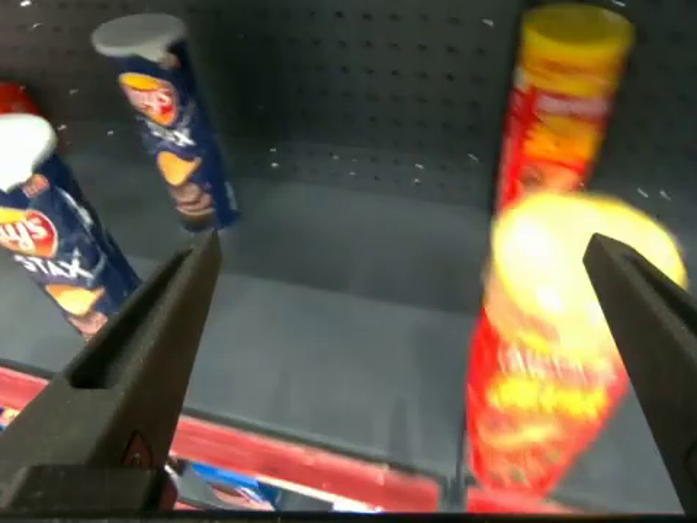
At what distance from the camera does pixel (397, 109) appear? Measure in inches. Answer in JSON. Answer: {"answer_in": 18.8}
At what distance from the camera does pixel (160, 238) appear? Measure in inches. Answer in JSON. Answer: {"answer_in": 21.1}
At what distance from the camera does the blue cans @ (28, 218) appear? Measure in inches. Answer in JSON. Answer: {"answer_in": 11.5}
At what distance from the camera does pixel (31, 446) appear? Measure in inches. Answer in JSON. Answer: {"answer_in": 2.7}
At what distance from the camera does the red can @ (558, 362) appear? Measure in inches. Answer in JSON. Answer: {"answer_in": 7.8}
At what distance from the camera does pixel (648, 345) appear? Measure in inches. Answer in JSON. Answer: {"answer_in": 3.7}
